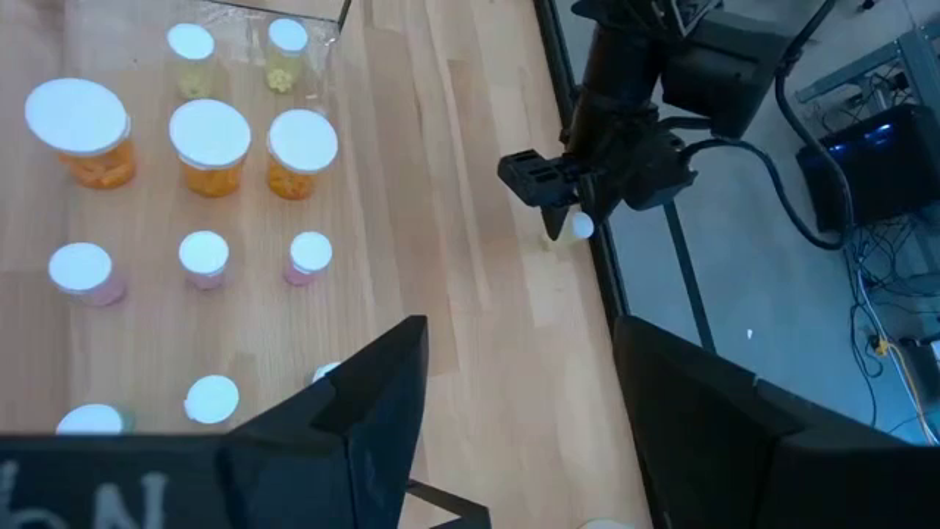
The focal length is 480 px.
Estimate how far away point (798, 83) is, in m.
2.680
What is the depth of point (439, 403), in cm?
43.2
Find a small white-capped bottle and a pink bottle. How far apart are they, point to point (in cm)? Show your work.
Small white-capped bottle: at (203, 247), depth ≈ 28.3 cm
Pink bottle: at (312, 250), depth ≈ 31.1 cm
Difference across the image ≈ 5.6 cm
Depth difference = 31.1 - 28.3 = 2.8 cm
Straight-line distance = sqrt(difference across the image^2 + depth difference^2) = sqrt(5.6^2 + 2.8^2) = 6.3 cm
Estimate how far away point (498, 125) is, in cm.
54.8
